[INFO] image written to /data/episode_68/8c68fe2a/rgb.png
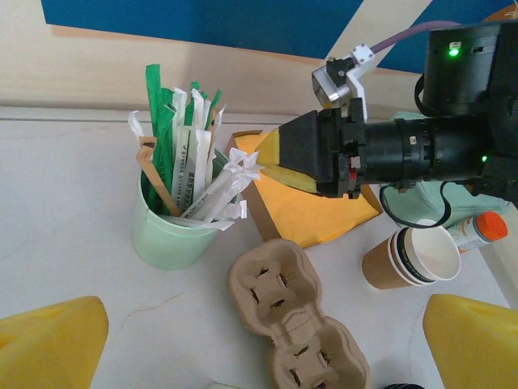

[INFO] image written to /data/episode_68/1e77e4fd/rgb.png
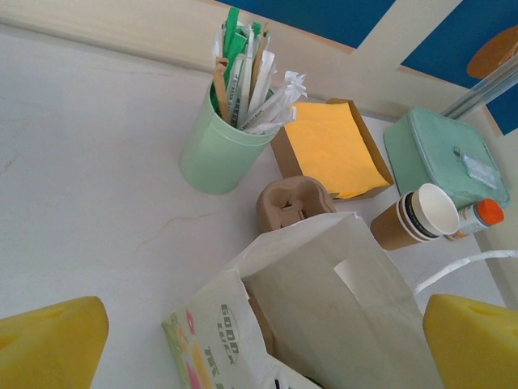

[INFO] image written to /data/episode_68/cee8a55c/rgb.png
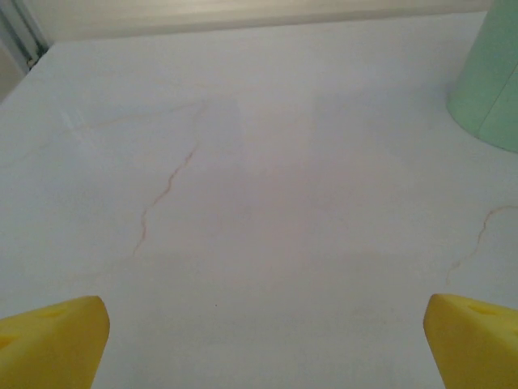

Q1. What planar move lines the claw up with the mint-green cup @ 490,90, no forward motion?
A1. 15.8 cm to the right and 4.2 cm up in the gripper frame.

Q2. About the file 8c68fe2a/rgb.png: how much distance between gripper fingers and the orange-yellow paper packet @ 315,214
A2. About 43.0 cm straight-line.

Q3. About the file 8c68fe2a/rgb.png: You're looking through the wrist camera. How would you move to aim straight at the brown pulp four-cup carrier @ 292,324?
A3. Jog 3.5 cm to the right and 22.5 cm down.

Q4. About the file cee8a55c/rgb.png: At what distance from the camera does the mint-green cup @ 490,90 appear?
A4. The depth is 22.0 cm.

